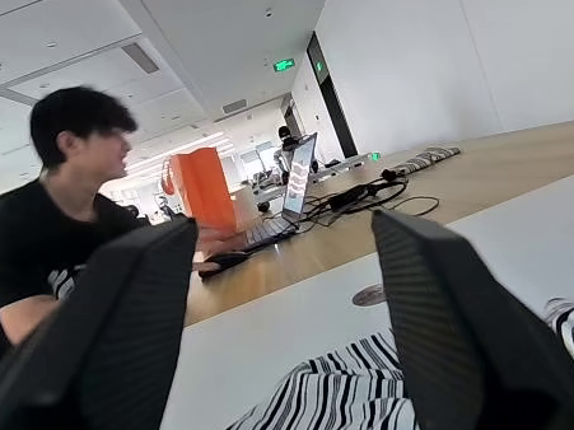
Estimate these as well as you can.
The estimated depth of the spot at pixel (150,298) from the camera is 7.1 cm.
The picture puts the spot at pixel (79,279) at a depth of 6.5 cm.
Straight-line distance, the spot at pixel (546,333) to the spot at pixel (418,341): 2.3 cm.
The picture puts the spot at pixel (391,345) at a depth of 29.9 cm.
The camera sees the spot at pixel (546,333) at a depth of 5.9 cm.
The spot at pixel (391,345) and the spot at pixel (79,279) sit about 27.5 cm from each other.
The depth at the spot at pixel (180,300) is 8.5 cm.
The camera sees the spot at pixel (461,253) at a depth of 7.0 cm.
